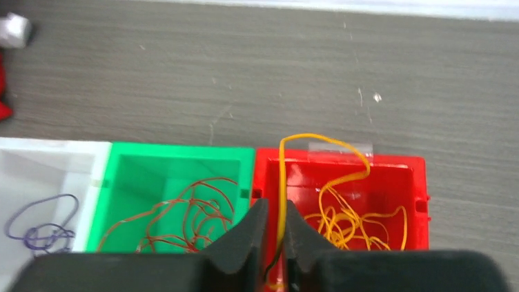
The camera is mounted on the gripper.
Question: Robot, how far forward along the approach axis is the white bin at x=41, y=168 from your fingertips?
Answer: 0.109 m.

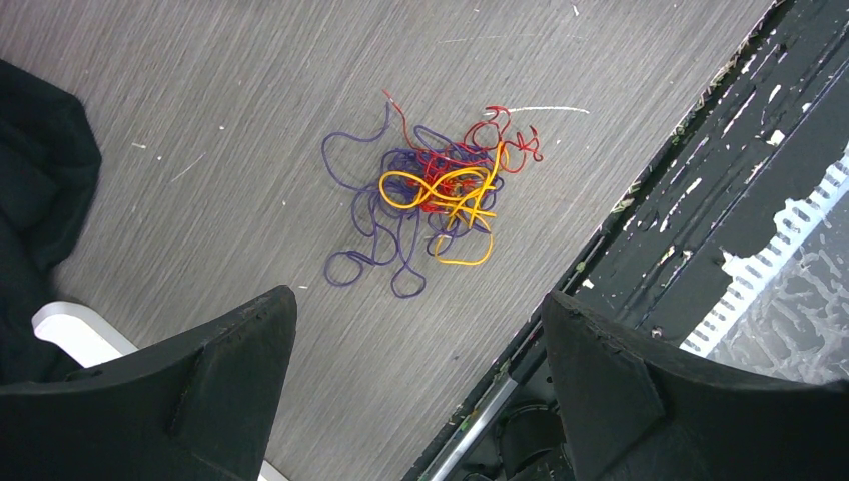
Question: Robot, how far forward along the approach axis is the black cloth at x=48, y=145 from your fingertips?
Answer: 0.173 m.

